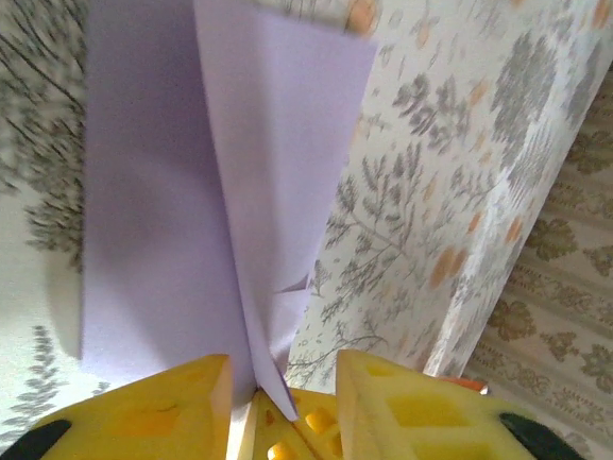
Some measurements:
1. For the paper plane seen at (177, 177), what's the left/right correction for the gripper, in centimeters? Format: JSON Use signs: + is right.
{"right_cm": -3}
